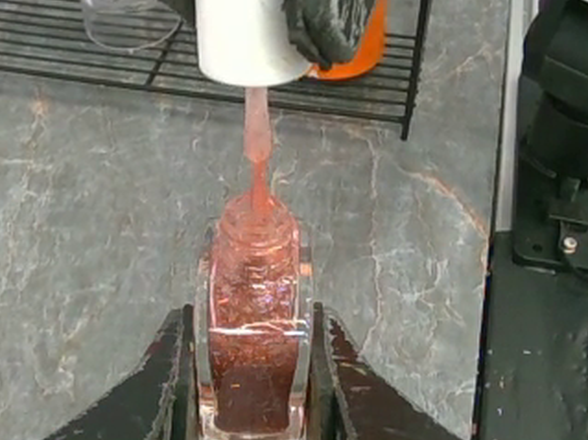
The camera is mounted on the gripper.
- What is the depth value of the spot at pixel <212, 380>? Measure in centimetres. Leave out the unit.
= 12.4
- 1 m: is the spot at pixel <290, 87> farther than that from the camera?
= No
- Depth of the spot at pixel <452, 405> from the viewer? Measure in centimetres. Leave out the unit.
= 42.7
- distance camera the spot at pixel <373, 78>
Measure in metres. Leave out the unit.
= 0.595
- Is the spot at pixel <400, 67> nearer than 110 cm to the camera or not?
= Yes
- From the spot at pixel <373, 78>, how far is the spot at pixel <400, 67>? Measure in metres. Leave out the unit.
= 0.027
